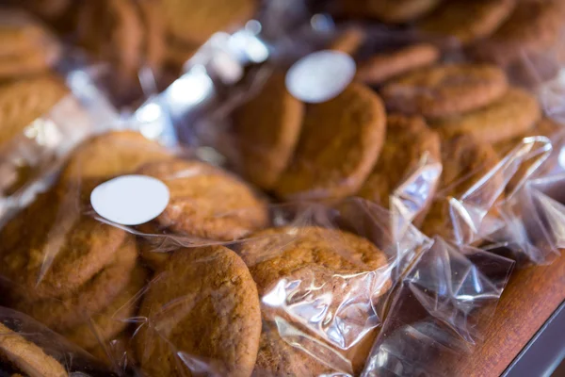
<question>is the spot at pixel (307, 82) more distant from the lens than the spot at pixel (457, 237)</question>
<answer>Yes</answer>
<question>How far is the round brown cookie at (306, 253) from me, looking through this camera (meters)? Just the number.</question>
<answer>0.304</answer>
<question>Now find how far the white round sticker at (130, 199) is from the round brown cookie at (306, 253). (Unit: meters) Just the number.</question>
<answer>0.076</answer>
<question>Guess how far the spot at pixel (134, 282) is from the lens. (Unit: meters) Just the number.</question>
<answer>0.302</answer>
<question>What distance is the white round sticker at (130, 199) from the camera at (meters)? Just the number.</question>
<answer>0.312</answer>
